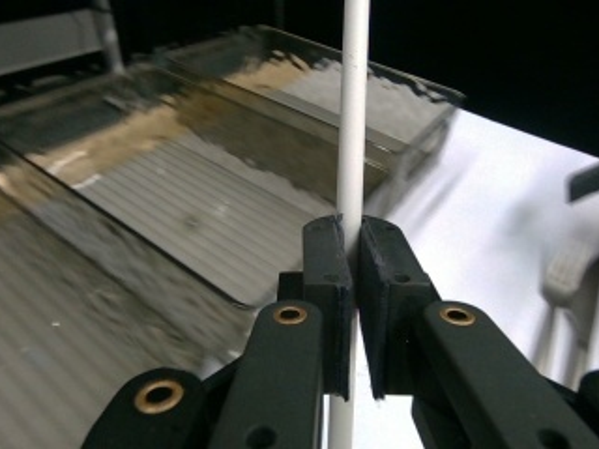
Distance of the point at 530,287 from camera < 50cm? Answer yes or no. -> yes
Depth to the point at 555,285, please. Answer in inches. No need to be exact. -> Roughly 13in.
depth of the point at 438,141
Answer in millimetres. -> About 394mm.
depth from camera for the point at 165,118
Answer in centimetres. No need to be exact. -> It's about 41cm away.
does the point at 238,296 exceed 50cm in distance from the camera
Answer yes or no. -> no
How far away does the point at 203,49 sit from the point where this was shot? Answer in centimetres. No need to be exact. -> 44cm, roughly.
